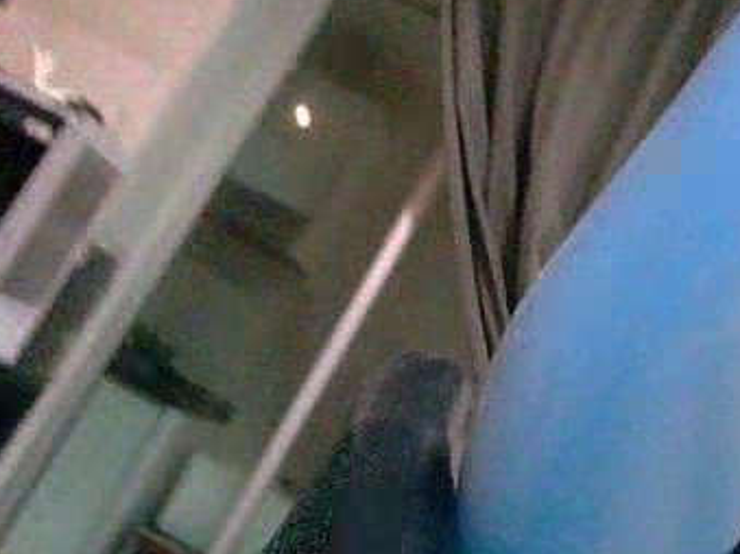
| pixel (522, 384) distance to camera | 0.06 meters. |
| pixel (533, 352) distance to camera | 0.06 meters. |
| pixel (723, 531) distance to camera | 0.06 meters. |
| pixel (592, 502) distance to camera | 0.06 meters. |
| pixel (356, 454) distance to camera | 0.07 meters. |
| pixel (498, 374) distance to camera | 0.07 meters. |
